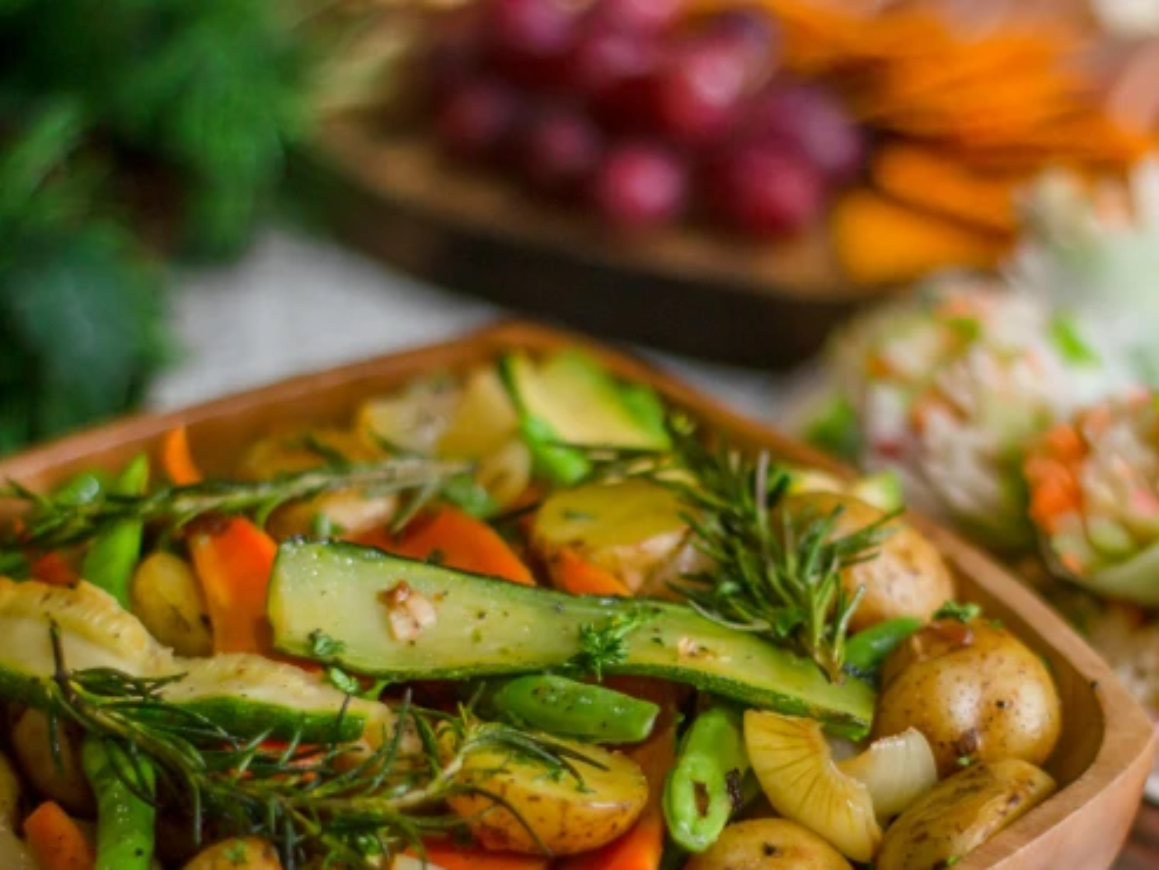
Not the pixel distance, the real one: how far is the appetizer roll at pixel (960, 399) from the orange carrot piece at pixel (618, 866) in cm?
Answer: 19.0 cm
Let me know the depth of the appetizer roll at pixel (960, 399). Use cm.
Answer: 63.6 cm
